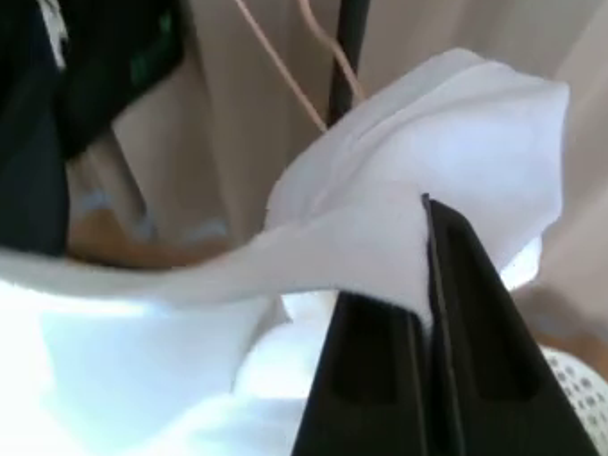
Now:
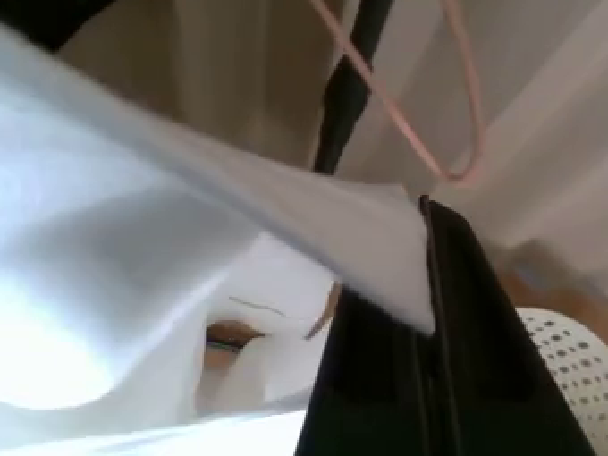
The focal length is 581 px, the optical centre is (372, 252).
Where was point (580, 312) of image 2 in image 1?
[594, 357]
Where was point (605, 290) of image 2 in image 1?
out of view
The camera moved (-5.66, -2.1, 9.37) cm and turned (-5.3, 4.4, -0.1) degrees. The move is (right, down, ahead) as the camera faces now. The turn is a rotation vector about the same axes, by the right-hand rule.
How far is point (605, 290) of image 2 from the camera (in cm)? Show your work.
In image 1: out of view, so can't triangulate
Estimated depth ≈ 130.0 cm
